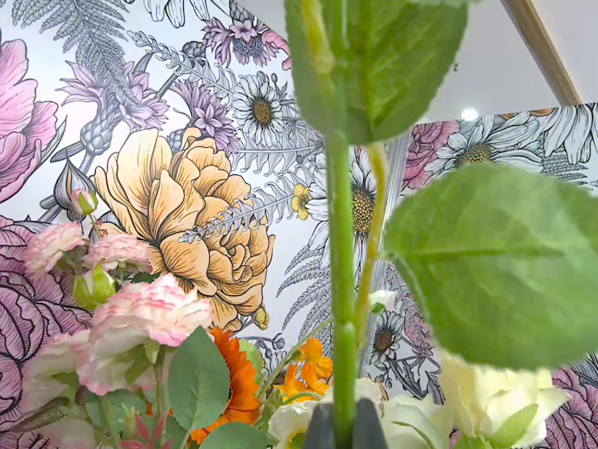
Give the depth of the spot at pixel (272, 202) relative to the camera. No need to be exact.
Approximately 0.79 m

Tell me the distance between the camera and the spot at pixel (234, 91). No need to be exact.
Approximately 0.73 m

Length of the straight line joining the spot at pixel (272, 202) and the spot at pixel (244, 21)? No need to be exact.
Approximately 0.32 m

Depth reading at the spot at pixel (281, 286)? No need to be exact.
Approximately 0.81 m

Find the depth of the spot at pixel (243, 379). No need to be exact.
Approximately 0.37 m

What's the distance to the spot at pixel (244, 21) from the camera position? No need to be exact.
Approximately 0.74 m

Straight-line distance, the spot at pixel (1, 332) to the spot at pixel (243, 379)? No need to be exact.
Approximately 0.36 m

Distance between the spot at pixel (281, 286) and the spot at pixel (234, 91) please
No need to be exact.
Approximately 0.36 m

